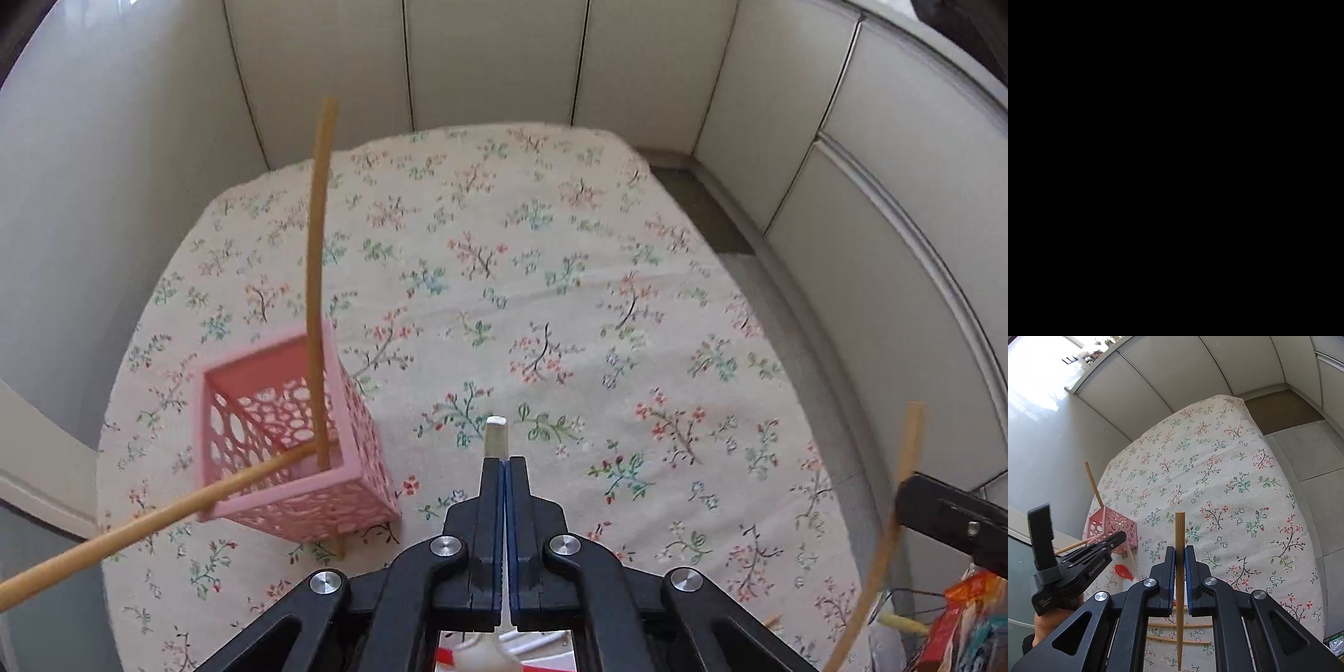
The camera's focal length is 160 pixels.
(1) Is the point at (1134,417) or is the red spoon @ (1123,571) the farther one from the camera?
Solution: the point at (1134,417)
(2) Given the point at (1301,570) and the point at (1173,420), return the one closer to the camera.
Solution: the point at (1301,570)
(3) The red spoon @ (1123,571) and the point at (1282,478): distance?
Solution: 393 millimeters
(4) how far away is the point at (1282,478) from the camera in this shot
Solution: 237 millimeters
